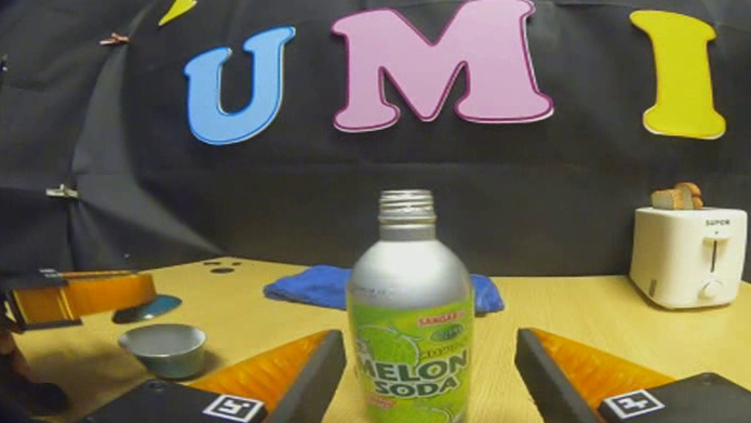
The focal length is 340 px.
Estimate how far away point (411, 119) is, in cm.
61.5
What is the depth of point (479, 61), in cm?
57.0
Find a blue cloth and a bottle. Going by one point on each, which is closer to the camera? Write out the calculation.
Blue cloth: pixel (317, 286), depth ≈ 51.1 cm
Bottle: pixel (407, 280), depth ≈ 17.4 cm
Compare the depths: 17.4 < 51.1
Answer: bottle
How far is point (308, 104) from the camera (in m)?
0.643
